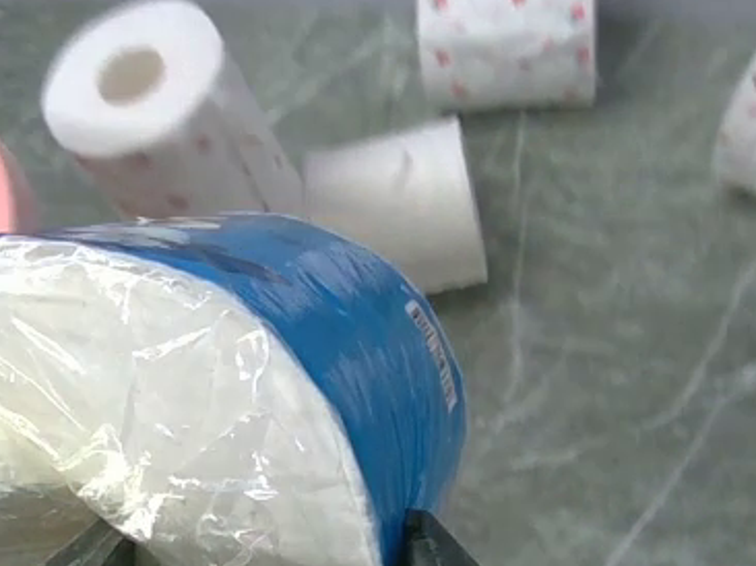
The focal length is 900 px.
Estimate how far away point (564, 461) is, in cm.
56.4
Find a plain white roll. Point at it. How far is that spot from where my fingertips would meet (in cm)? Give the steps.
Where the fingertips would meet: at (270, 524), depth ≈ 14.9 cm
Plain white roll: at (151, 110), depth ≈ 47.7 cm
Ahead = object depth − fingertip depth = 47.7 − 14.9 = 32.8 cm
Right of the fingertips ≈ -7.6 cm
Down from the fingertips ≈ -17.9 cm
Total distance = √(ahead² + right² + down²) = √(32.8² + (-7.6)² + (-17.9)²) = 38.1 cm
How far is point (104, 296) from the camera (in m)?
0.124
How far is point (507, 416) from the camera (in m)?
0.586
